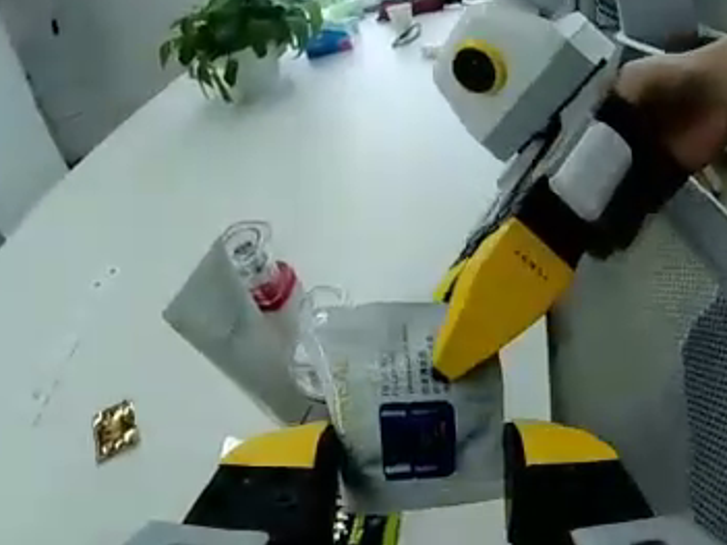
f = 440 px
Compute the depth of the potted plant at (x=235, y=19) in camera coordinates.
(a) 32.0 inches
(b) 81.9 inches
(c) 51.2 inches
a
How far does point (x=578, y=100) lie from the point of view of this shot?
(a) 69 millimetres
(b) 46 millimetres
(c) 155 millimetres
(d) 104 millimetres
c
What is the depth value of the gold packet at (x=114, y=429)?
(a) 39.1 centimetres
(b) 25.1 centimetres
a
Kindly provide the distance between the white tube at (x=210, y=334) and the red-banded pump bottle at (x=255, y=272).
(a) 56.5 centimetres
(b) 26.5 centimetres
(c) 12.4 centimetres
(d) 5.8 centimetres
d
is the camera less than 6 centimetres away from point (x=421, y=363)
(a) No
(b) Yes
a
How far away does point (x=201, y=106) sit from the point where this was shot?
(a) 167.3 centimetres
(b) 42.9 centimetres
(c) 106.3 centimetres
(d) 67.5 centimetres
c
